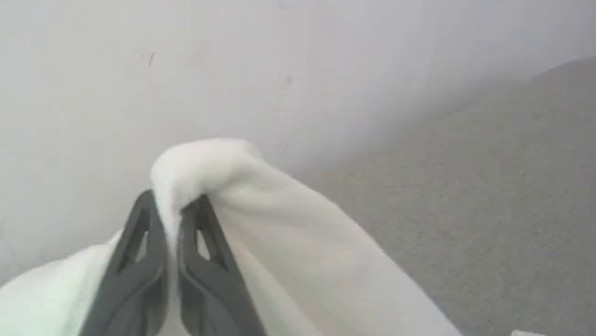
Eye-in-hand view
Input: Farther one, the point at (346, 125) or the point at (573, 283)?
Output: The point at (346, 125)
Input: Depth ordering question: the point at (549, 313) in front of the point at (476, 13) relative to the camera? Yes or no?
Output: Yes
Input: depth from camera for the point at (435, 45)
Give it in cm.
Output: 62.7 cm
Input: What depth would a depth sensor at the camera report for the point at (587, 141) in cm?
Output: 50.7 cm
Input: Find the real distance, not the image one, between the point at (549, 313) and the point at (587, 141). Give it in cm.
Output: 23.4 cm
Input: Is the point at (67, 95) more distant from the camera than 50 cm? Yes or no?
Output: No
